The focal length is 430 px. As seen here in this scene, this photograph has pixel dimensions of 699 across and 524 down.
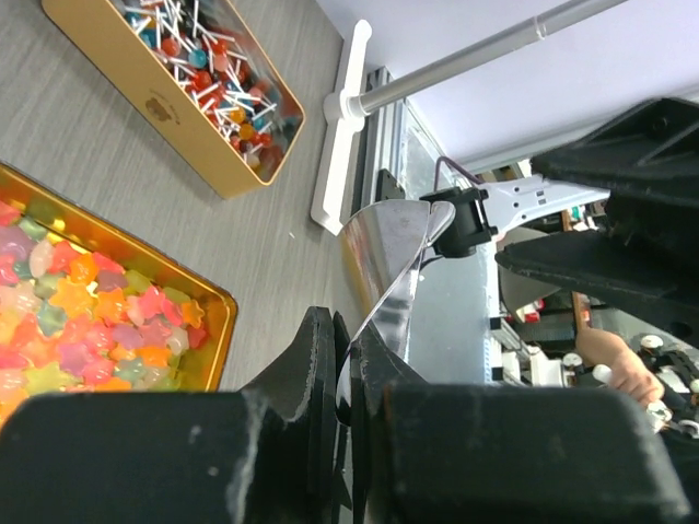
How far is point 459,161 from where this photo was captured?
0.942 m

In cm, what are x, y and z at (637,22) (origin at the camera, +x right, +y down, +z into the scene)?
(42.6, -35.5, 63.0)

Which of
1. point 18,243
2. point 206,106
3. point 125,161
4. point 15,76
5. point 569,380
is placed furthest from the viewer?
point 569,380

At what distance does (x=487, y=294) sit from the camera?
3.260 feet

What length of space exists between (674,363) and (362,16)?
44.44 inches

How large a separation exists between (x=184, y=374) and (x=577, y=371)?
42.94 inches

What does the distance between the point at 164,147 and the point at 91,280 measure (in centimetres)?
13.0

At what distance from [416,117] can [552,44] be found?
0.824 feet

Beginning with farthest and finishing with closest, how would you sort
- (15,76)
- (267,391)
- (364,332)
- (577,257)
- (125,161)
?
(125,161) → (15,76) → (577,257) → (364,332) → (267,391)

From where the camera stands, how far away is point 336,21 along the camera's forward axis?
62.2 centimetres

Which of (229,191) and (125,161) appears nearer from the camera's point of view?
(125,161)

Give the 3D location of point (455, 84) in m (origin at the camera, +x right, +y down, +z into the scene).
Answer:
(0.188, -0.314, 0.759)

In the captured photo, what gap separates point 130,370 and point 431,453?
0.951 feet

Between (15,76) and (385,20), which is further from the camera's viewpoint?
(385,20)

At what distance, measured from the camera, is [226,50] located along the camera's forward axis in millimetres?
382

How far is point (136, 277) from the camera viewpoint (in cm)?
28.8

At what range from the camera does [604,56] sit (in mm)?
684

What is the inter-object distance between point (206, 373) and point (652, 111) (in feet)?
0.932

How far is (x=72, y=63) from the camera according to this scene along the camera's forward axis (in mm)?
291

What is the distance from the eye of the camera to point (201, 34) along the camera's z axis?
0.365 m

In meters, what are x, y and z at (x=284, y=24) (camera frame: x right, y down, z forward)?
(-0.078, -0.285, 0.514)

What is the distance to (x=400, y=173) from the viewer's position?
2.325ft

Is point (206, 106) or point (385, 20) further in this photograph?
point (385, 20)
